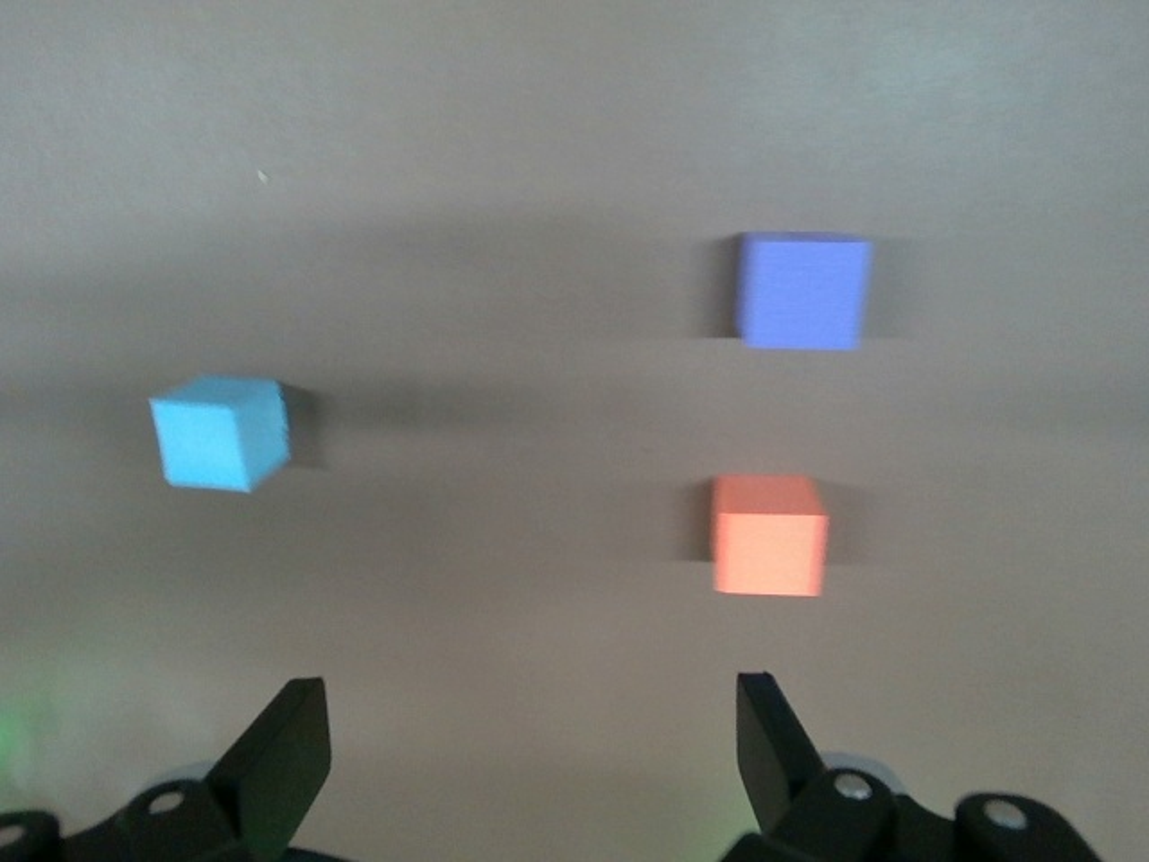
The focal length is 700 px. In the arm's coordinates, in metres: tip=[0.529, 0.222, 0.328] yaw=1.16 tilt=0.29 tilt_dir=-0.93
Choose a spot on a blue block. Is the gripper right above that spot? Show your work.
Blue block: at (221, 426)
Where the gripper would land: (629, 348)
Gap right in the image ≈ -0.260 m
Gap up in the image ≈ -0.041 m
Image right, in the arm's axes = (cos(yaw), sin(yaw)) = (cos(1.16), sin(1.16)) = (0.399, 0.917)
Image up, in the arm's axes = (-sin(yaw), cos(yaw)) = (-0.917, 0.399)
Move = gap right × image right + gap up × image up = -0.260 × (0.399, 0.917) + (-0.041) × (-0.917, 0.399) = (-0.066, -0.255) m
New position = tip + move = (0.529, 0.222) + (-0.066, -0.255) = (0.463, -0.033) m
Length of the move = √((-0.066)² + (-0.255)²) = 0.263 m
Lined up (within 0.02 m)? 0.263 ≥ 0.02, so no
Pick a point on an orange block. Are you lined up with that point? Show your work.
Orange block: at (772, 521)
Where the gripper would land: (629, 348)
Gap right in the image ≈ 0.095 m
Gap up in the image ≈ -0.095 m
Image right, in the arm's axes = (cos(yaw), sin(yaw)) = (cos(1.16), sin(1.16)) = (0.399, 0.917)
Image up, in the arm's axes = (-sin(yaw), cos(yaw)) = (-0.917, 0.399)
Move = gap right × image right + gap up × image up = 0.095 × (0.399, 0.917) + (-0.095) × (-0.917, 0.399) = (0.125, 0.049) m
New position = tip + move = (0.529, 0.222) + (0.125, 0.049) = (0.654, 0.271) m
Length of the move = √(0.125² + 0.049²) = 0.134 m
Lined up (within 0.02 m)? 0.134 ≥ 0.02, so no
